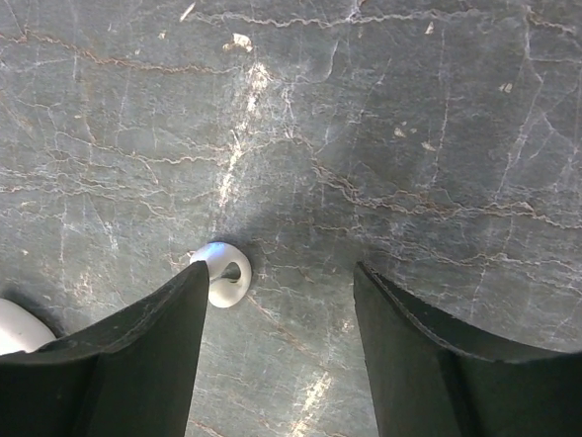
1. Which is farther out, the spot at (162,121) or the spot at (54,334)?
The spot at (54,334)
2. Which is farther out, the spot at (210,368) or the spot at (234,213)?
The spot at (210,368)
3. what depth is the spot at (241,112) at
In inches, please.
~5.7 inches
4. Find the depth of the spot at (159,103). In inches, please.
~6.0 inches
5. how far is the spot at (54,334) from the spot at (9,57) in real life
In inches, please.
~5.6 inches
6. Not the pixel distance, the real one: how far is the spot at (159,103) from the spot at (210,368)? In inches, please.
~4.9 inches
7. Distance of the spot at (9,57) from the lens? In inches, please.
~6.4 inches
